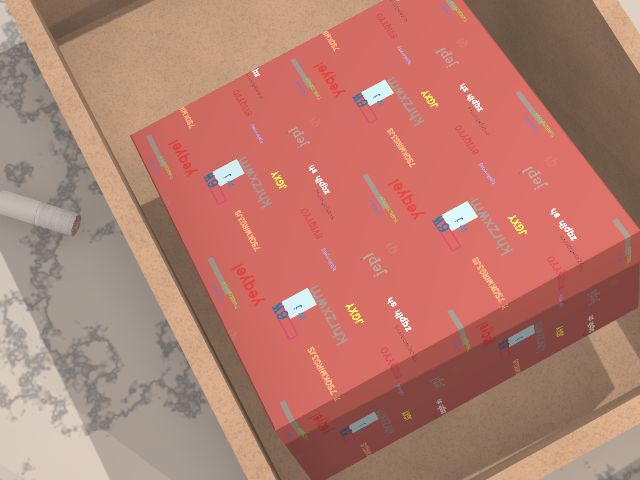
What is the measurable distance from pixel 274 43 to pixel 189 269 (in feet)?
0.505

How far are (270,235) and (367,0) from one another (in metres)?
0.224

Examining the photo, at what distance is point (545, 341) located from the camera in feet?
1.952

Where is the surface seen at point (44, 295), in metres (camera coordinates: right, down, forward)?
(-0.165, 0.033, 0.700)

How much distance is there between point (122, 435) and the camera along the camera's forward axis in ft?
2.231

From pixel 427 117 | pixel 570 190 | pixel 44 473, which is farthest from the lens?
pixel 44 473

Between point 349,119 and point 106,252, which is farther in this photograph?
point 106,252

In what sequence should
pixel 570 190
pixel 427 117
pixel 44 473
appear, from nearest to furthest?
pixel 570 190
pixel 427 117
pixel 44 473

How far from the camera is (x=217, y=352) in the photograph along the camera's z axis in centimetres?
68.9

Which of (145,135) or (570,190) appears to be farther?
(145,135)

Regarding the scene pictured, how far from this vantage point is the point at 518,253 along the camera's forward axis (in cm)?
55.1

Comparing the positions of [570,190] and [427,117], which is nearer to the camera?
[570,190]

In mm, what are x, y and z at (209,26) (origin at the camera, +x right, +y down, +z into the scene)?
(-70, -135, 739)

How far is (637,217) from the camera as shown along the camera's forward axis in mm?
641

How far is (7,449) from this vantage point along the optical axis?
67.8 cm

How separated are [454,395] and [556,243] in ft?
0.331

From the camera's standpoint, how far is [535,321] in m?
0.570

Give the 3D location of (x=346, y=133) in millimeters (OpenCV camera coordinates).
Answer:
(14, -55, 605)

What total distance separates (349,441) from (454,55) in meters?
0.208

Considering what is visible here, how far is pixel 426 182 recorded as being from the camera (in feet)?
1.904

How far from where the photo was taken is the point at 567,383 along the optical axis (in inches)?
26.92

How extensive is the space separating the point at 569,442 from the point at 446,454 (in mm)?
171

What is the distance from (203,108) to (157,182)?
1.96 inches
